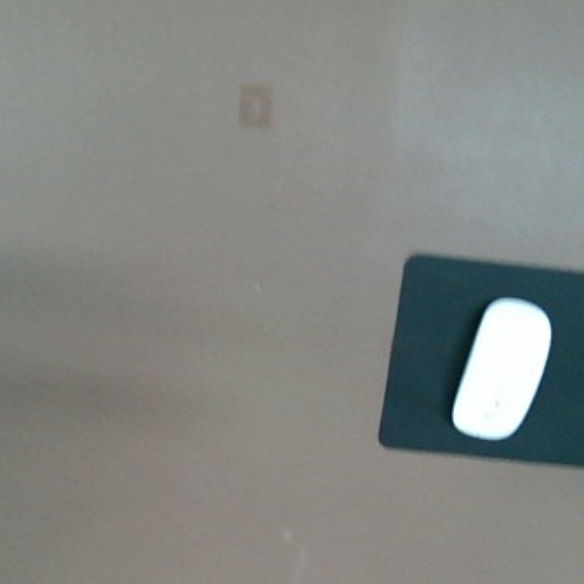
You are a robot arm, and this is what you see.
gripper aperture needed for the white oval mouse (centimeters)? Reply in plain English.
=> In reality, the white oval mouse is 6.1 centimetres wide.
Measure the white oval mouse for me, longest side. Give it in centimeters. Reply in plain English.
=> Based on the photo, the length of the white oval mouse is estimated at 11.6 centimetres.
What distance is the white oval mouse from the camera at (centimeters)? Reply in plain English.
=> Relative to the camera, the white oval mouse sits at a depth of 52.7 centimetres.
